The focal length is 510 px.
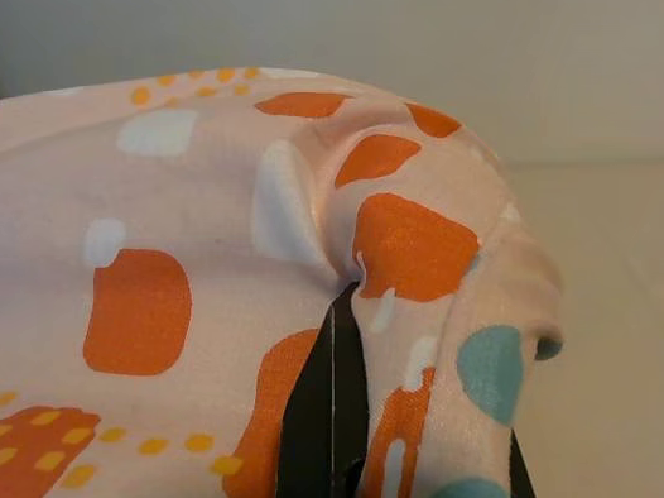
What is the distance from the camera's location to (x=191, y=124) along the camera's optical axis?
0.129 m

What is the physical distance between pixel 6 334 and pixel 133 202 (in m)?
0.044

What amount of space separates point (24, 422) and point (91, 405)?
0.014 metres

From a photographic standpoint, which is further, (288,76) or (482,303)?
(288,76)

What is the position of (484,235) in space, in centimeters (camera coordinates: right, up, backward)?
(2.6, 0.2, -8.9)

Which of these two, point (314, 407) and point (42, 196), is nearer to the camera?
point (314, 407)

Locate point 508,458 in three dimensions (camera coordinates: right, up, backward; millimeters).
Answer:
(21, -25, -62)

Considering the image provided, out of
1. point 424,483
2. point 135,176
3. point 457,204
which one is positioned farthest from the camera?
point 135,176

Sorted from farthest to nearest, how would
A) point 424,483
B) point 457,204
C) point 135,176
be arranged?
point 135,176 > point 457,204 > point 424,483

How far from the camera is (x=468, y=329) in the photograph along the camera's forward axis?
0.071 meters

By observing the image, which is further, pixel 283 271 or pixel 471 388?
pixel 283 271

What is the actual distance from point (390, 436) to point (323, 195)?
64mm

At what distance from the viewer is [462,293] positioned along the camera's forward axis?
0.077 meters

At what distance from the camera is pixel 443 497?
0.195 ft

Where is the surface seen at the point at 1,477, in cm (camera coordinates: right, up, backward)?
(-6.0, -4.1, -9.5)

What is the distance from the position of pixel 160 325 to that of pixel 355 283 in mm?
51

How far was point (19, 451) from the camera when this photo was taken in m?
0.100

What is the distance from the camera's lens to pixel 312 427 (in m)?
0.071

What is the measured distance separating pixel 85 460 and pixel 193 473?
2.1cm

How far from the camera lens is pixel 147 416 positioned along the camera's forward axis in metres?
0.105

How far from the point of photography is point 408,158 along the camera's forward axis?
4.38 inches

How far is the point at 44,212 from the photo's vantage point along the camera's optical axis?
0.129 metres

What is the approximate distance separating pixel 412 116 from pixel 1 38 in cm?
94.8
